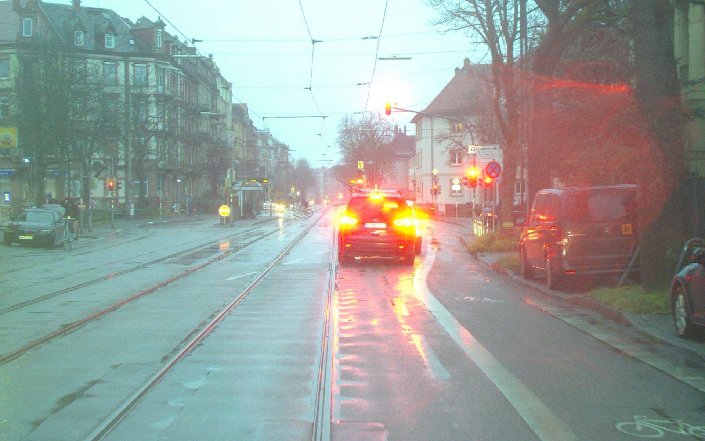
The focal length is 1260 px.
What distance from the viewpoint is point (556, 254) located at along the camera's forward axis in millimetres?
23216

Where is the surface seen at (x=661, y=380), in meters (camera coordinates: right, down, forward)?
(2.80, 1.47, 11.34)

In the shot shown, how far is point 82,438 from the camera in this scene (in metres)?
8.13

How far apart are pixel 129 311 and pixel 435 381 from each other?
7.65 m

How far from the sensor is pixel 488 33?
3837cm

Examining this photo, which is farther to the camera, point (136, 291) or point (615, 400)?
point (136, 291)

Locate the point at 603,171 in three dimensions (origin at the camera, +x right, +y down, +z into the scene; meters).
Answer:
(8.17, -1.43, 40.57)

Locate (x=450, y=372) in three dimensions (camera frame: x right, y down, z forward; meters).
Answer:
(0.90, 1.40, 11.33)

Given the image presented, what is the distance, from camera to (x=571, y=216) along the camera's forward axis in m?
22.4

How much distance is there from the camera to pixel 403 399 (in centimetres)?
977

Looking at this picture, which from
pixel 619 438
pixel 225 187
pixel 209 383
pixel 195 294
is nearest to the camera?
pixel 619 438

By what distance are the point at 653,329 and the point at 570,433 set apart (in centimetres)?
785

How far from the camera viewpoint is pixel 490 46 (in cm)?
4133

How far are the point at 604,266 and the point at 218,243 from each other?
51397 mm

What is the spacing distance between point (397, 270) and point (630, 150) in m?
15.8

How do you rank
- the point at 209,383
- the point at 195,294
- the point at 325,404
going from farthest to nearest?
the point at 195,294 > the point at 209,383 > the point at 325,404

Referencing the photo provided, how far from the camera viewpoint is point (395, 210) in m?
30.1

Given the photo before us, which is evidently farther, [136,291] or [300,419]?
[136,291]

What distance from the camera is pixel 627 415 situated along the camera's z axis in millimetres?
9390

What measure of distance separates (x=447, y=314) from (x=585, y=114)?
2835 centimetres

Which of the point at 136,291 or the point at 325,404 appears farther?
the point at 136,291

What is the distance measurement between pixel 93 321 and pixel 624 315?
23.4 ft

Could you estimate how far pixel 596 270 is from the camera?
22.2 meters
